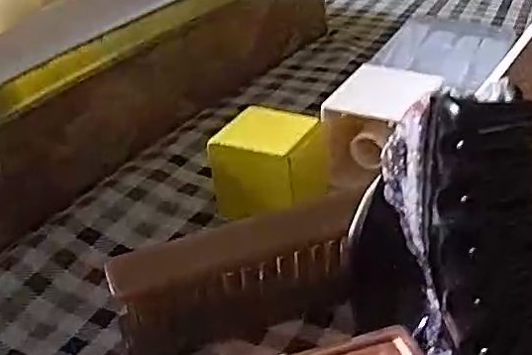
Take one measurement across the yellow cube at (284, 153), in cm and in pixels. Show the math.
Physical span ≈ 3.7 cm
Edges: (210, 170), (326, 145)
Apparent span = √((326 - 210)² + (170 - 145)²) = 119 px
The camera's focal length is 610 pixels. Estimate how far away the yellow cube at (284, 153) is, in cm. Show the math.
Depth = focal length · physical span / apparent span = 610 · 3.7 / 119 = 19.0 cm
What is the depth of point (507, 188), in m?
0.12
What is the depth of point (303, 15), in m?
0.31
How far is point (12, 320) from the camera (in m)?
0.16
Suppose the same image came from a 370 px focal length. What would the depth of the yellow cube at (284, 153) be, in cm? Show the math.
Depth = focal length · physical span / apparent span = 370 · 3.7 / 119 = 11.5 cm
